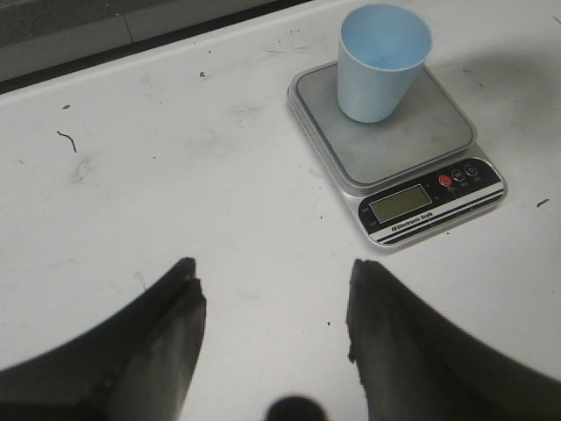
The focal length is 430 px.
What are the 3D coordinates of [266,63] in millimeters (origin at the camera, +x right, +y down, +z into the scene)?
(-16, -146, 495)

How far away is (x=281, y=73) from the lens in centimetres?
48.9

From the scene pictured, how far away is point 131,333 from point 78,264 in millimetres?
333

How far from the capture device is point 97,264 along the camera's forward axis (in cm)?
37.6

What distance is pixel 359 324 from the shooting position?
114 mm

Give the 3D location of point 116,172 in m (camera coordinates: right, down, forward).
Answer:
(-0.161, -0.018, 0.421)

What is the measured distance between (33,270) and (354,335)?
1.138 feet

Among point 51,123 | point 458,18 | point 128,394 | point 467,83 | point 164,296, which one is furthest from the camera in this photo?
point 458,18

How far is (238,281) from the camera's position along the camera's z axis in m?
0.372

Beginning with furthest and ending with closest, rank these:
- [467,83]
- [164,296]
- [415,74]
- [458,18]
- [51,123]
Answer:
[458,18] > [467,83] > [51,123] > [415,74] > [164,296]

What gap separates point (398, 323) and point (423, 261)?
0.312 m

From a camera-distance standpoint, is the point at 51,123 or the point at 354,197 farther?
the point at 51,123

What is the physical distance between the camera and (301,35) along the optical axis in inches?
20.39

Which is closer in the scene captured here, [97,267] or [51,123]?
[97,267]

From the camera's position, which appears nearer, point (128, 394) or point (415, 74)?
point (128, 394)

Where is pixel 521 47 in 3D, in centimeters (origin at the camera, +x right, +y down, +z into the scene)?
(28.5, -17.0, 51.5)

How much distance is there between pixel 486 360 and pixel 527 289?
0.351m

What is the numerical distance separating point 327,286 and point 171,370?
0.947 ft

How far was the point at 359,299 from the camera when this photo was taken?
0.377 ft

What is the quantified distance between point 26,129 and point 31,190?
0.075m

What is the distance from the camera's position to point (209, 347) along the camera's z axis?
0.345 metres

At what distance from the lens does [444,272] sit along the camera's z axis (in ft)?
1.243

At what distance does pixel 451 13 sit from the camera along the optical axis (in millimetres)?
541
